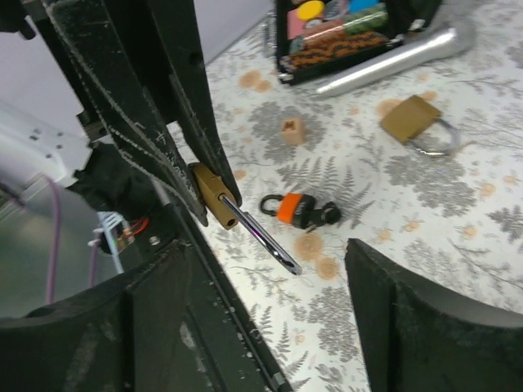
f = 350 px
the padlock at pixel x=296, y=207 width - 42 millimetres
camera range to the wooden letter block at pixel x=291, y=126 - 539 millimetres
